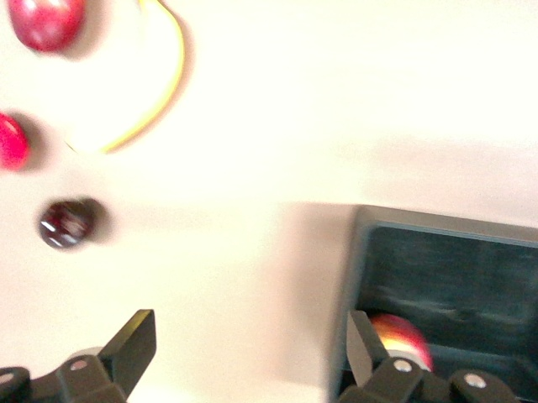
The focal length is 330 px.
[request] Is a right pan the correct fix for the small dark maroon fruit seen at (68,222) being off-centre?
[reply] no
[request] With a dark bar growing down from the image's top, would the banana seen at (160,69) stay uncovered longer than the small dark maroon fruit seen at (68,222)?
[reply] no
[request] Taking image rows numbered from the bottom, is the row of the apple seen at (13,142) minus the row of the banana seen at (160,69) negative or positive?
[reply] negative
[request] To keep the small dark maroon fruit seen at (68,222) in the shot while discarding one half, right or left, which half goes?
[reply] right
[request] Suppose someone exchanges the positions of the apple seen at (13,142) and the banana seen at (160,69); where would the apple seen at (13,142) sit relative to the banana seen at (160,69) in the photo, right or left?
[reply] right
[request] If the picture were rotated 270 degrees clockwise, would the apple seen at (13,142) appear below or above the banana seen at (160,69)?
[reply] below
